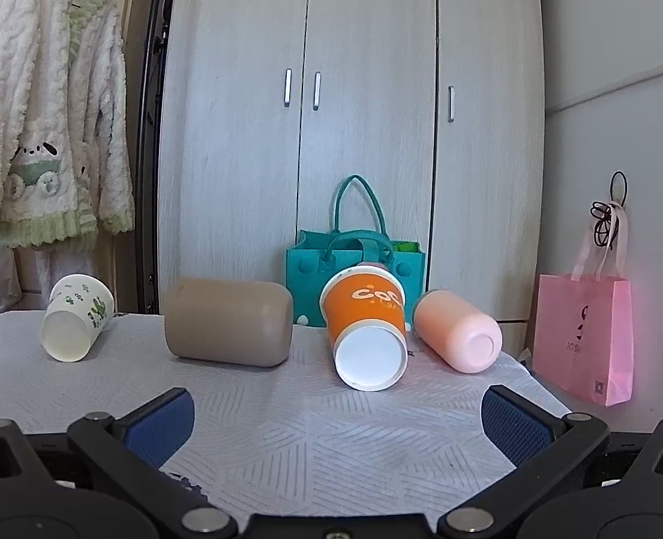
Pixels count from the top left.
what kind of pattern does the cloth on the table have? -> geometric sets of lines
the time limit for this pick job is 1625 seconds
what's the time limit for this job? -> the time limit is 1625 seconds.
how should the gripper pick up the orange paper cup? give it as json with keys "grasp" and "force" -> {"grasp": "close the fingers around the sides of the cup", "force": "gentle, so the paper doesn't crush"}
Give me the range from the camera to the pink bag @ column 586, row 337. In inches, please. Roughly is fine. Answer in JSON. -> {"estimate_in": 33}
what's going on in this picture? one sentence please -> a gripper faces a cloth-covered table with some cups and rounded containers lying on their sides, with a green bag, pale cupboards, a fluffy jacket and a hanging pink bag around it.
The taupe cup @ column 229, row 322 or the table @ column 307, row 448, farther from camera? Answer in JSON. -> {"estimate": "taupe cup"}
